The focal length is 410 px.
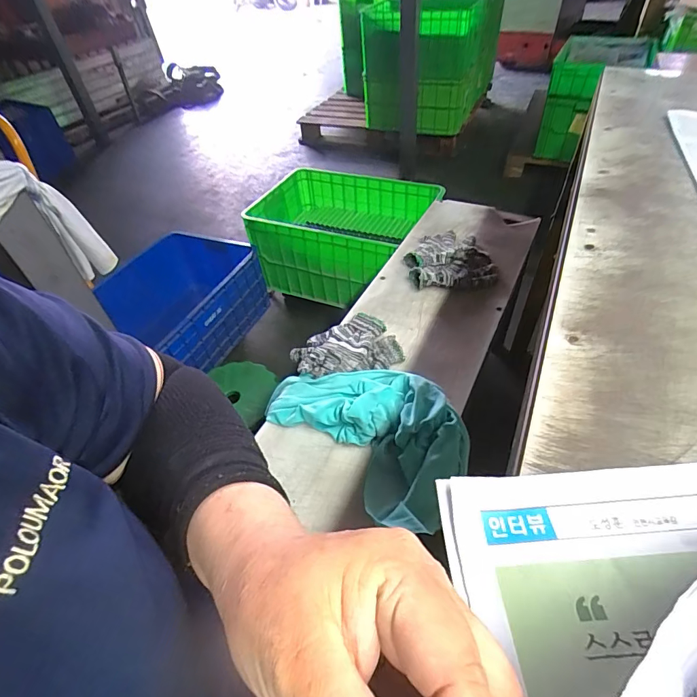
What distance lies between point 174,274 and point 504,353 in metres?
1.36

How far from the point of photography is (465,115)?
2.44 meters

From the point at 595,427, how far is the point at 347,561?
22.3 centimetres

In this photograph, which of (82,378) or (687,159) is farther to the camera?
(687,159)

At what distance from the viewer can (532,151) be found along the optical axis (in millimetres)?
2273

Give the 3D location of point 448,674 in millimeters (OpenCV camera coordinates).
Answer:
(27, 89, 113)

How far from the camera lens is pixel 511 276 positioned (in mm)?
928

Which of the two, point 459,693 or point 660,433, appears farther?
point 660,433

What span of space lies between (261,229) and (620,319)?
1.27 m

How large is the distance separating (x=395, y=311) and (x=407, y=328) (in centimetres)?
5.8

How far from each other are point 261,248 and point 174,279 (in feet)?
1.61

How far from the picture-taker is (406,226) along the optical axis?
1.56m

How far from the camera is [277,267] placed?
1.56 metres

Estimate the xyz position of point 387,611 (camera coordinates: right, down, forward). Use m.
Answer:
(0.012, 0.082, 0.129)

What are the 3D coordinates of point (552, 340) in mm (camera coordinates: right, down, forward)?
(171, -7, 347)

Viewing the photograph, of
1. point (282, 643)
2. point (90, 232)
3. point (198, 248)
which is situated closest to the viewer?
point (282, 643)

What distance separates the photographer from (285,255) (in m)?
1.50

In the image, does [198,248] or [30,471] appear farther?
[198,248]

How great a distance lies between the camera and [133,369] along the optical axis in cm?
27.5

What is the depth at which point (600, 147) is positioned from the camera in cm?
59.4

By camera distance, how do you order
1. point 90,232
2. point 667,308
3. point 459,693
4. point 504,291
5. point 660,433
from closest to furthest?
1. point 459,693
2. point 660,433
3. point 667,308
4. point 90,232
5. point 504,291

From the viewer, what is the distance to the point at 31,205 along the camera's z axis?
0.62m

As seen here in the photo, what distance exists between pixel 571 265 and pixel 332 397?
0.45 m
